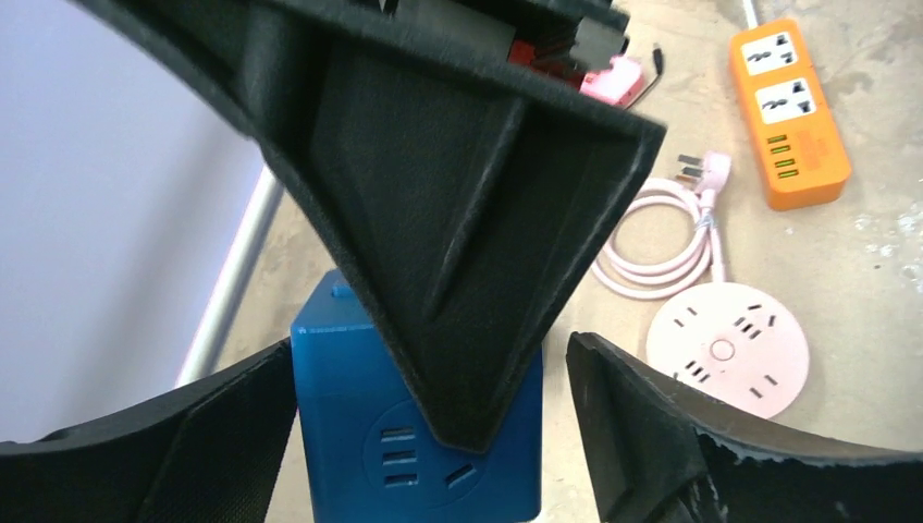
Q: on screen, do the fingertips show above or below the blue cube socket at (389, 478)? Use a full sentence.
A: In the shot, the fingertips are above the blue cube socket at (389, 478).
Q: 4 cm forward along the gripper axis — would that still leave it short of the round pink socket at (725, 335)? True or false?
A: True
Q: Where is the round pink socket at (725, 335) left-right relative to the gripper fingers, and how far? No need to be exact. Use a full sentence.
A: The side offset from the fingertips to the round pink socket at (725, 335) works out to 19 cm to the right.
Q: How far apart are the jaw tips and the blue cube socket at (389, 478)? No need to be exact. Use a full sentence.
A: Distance from the claw tips to the blue cube socket at (389, 478) is estimated at 5 cm.
